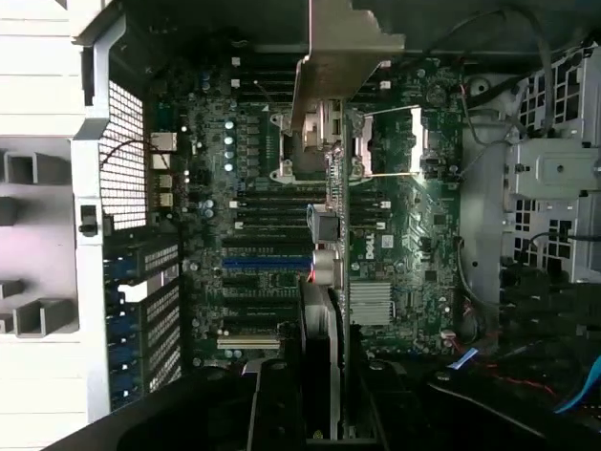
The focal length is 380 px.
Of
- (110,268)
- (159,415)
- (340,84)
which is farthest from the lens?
(110,268)

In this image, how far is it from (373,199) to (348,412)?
0.28 meters

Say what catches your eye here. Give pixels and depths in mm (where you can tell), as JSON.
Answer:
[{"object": "heatsink", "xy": [369, 301], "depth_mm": 386}, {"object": "silver bracket", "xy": [347, 53]}, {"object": "gpu", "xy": [329, 235], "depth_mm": 138}]

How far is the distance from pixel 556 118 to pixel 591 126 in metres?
0.03

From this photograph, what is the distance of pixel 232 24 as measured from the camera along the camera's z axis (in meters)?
0.32

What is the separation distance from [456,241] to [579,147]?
0.431 feet

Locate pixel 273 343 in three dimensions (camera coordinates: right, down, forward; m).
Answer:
(-0.027, 0.119, 0.376)

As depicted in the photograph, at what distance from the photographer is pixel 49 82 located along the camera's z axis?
0.39 meters

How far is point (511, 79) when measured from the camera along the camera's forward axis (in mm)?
392

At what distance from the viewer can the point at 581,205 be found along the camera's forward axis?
31.3cm

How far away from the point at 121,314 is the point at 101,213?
85 mm

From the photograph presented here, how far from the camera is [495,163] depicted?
39.6 centimetres

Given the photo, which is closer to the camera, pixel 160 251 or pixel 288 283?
pixel 160 251

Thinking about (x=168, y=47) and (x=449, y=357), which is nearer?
(x=168, y=47)

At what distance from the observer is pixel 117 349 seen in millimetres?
264

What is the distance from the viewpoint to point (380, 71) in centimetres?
36.1

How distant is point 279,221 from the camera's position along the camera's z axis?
0.38 meters

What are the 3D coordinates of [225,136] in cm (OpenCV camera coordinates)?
(-7.4, -8.9, 37.6)
